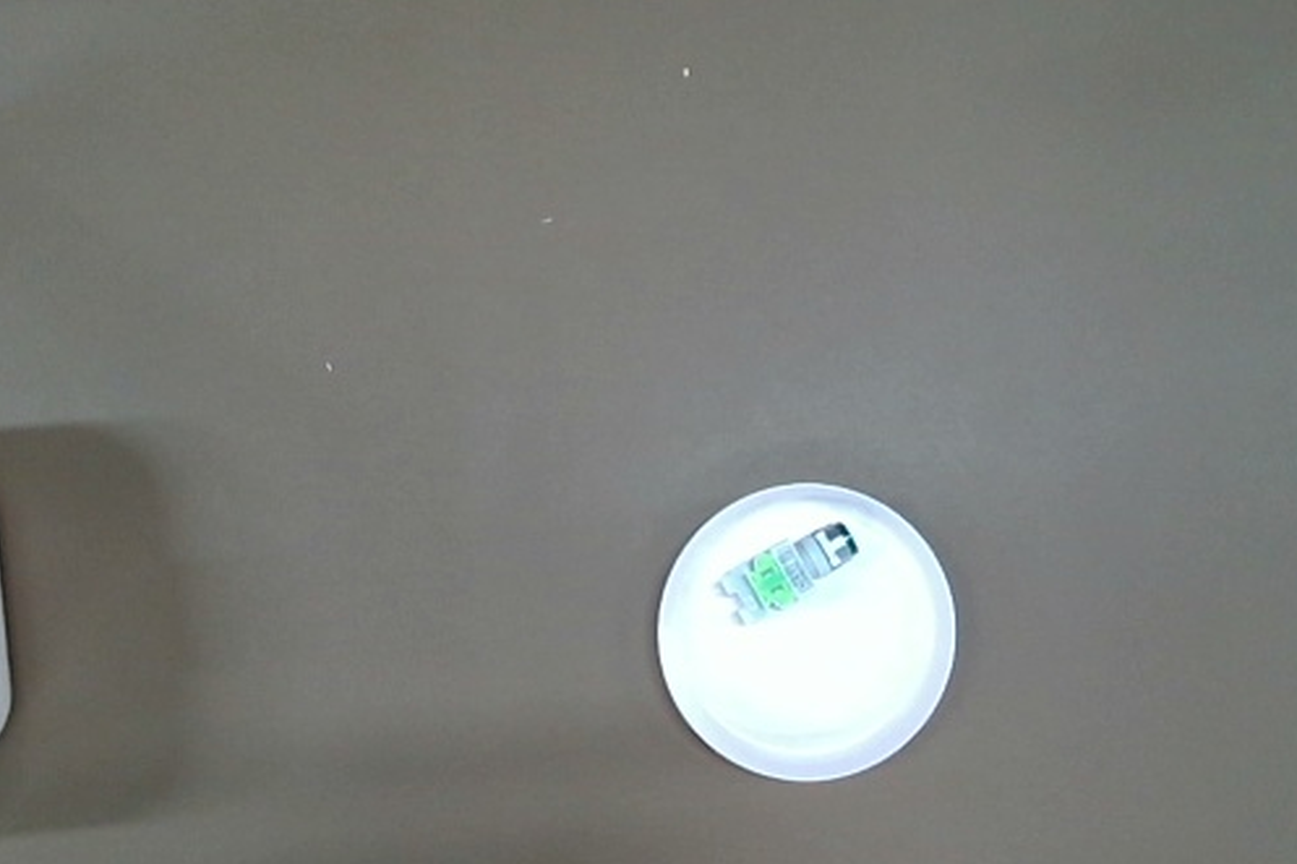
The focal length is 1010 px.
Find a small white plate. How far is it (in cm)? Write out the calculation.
Pixel: (815, 693)
Endpoints: (658, 631), (953, 631)
Apparent span = 953 - 658 = 295 px
True span ≈ 18.3 cm
Distance = focal length * true span / apparent span = 1010 * 18.3 / 295 = 62.7 cm
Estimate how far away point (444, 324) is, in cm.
63.8
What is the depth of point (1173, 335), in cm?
63.9
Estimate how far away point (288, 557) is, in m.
0.641
